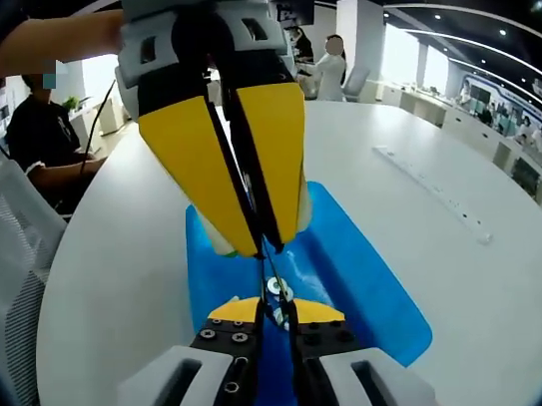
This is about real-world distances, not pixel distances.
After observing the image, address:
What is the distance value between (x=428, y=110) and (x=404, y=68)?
213.3cm

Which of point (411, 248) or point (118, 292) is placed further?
point (411, 248)

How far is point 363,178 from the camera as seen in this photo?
301 mm

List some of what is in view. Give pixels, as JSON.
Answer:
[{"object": "thin black tweezers", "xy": [264, 274]}]

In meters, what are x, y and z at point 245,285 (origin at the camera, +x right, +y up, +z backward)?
(-0.022, -0.068, -0.163)

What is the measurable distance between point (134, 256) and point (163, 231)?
0.045m

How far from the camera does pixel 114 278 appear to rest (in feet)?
0.520

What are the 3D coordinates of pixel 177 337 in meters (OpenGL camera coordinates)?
(-0.072, -0.102, -0.126)

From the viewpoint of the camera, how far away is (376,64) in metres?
3.059

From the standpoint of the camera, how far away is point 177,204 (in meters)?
0.249

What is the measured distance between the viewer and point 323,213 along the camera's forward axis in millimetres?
186

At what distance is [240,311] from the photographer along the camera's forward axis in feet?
0.294

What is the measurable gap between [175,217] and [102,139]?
13.068 feet

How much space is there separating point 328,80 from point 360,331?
208.3 cm

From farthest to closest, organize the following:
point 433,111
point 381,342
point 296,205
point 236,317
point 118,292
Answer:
1. point 433,111
2. point 118,292
3. point 381,342
4. point 236,317
5. point 296,205

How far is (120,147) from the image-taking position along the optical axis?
43.1cm

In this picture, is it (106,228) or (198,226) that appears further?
(106,228)

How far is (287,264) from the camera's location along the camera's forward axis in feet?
0.596
